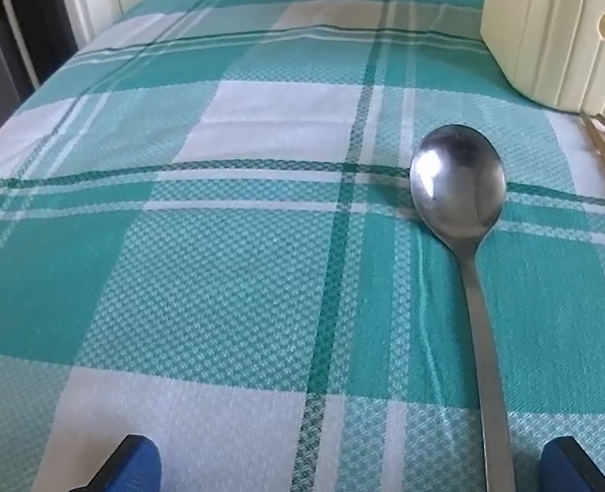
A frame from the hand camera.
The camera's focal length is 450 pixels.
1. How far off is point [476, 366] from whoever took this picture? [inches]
4.6 in
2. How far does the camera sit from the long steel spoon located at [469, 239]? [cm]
14.7 cm
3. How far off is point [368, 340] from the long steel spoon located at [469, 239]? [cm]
5.2 cm
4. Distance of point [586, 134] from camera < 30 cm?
yep
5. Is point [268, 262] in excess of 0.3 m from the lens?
nope
